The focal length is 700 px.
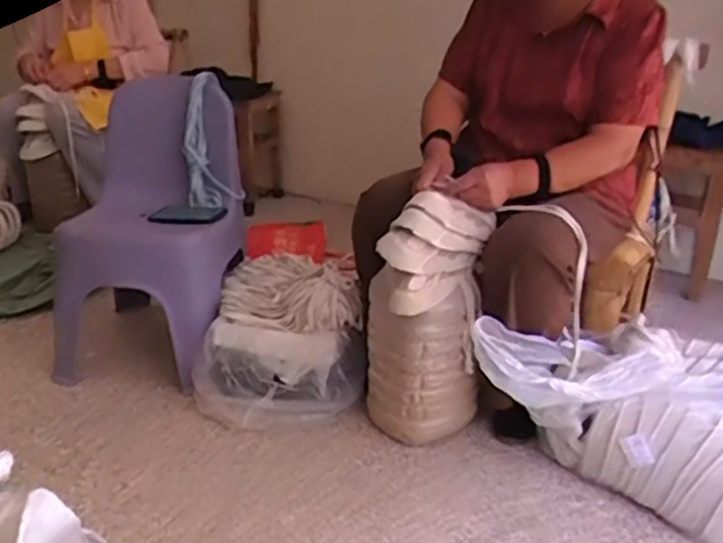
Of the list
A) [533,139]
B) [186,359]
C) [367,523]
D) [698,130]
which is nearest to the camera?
[367,523]

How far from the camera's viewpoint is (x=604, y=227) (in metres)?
1.252

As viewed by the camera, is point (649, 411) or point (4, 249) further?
point (4, 249)

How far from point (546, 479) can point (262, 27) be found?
6.026 ft

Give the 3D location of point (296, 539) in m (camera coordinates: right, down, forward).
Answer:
(-0.099, 0.407, 1.061)

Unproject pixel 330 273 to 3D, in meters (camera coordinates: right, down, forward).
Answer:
(-0.060, 0.003, 1.355)

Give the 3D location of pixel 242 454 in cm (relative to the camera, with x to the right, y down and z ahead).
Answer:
(-21.4, 32.8, 125.4)

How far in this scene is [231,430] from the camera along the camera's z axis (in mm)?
1308

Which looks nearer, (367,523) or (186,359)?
(367,523)

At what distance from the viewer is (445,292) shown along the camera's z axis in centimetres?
117.9

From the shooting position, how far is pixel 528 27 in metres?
1.232

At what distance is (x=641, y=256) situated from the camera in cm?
138.4

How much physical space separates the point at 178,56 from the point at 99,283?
122.5cm

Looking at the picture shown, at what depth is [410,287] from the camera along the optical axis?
1.119 m

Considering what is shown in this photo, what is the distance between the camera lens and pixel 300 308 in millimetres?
1328

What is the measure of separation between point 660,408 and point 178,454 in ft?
2.699

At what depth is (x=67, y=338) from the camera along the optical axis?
1363 mm

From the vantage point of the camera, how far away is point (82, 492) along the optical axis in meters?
1.144

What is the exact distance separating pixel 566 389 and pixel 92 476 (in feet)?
2.599

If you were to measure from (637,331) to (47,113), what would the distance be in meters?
1.664

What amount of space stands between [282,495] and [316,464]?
10.5 cm

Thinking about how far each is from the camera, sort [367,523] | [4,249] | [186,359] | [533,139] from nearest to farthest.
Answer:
[367,523], [533,139], [186,359], [4,249]

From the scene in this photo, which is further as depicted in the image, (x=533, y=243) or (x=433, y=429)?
(x=433, y=429)
